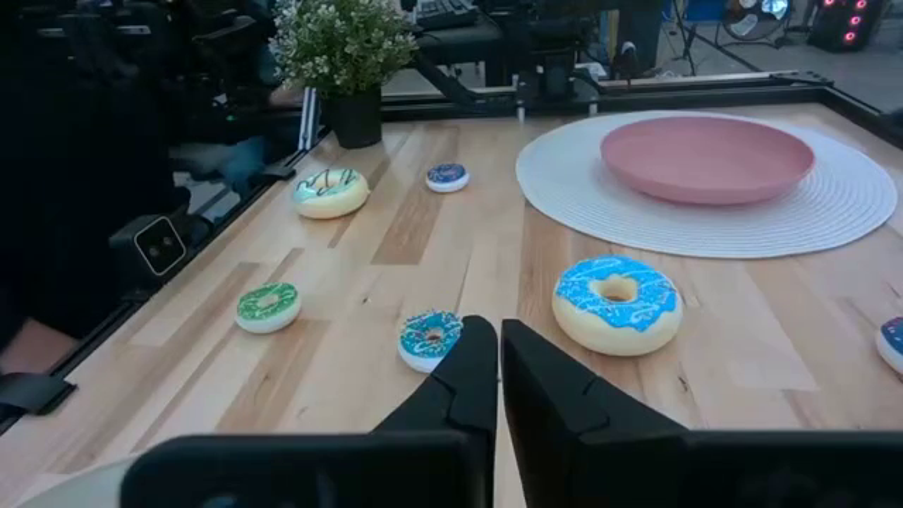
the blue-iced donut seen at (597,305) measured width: 0.078m.
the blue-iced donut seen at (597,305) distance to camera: 0.290m.
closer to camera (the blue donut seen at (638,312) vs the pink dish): The blue donut.
